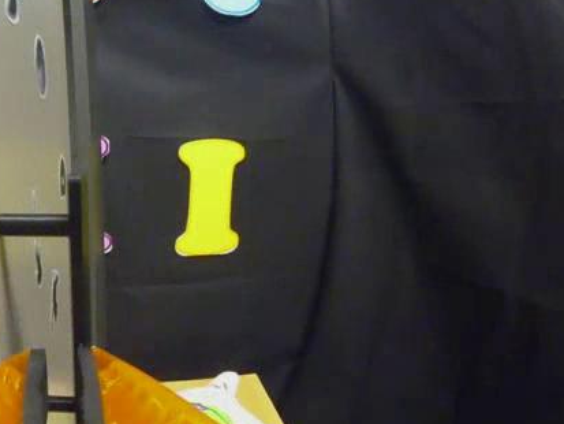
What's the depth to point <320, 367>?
Roughly 52.4 cm from the viewpoint.
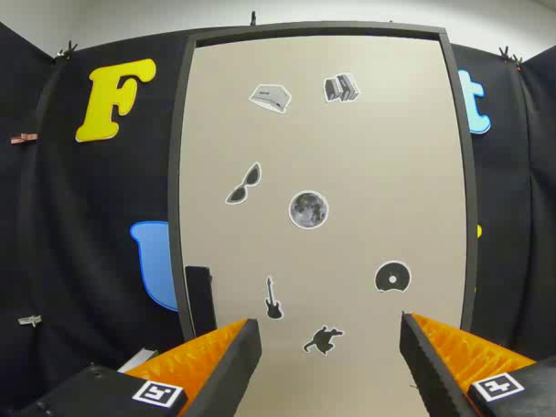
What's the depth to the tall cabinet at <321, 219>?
Roughly 34.1 cm from the viewpoint.
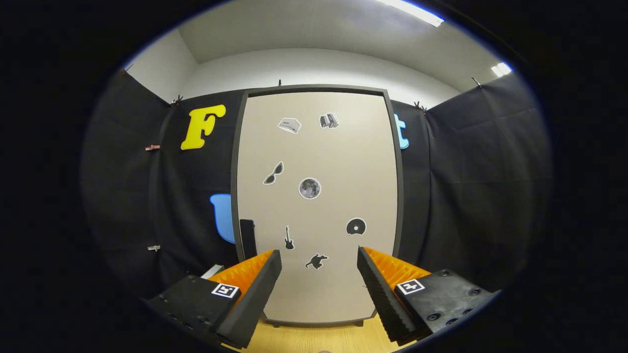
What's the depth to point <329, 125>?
Roughly 35.1 cm from the viewpoint.
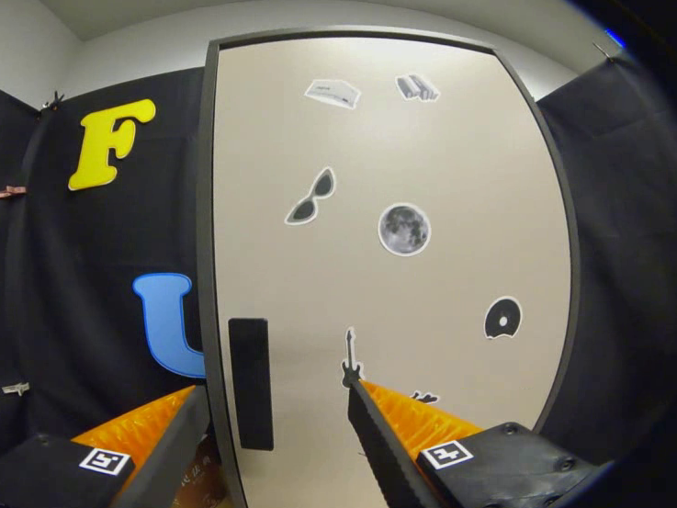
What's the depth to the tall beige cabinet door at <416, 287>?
Roughly 24.9 cm from the viewpoint.
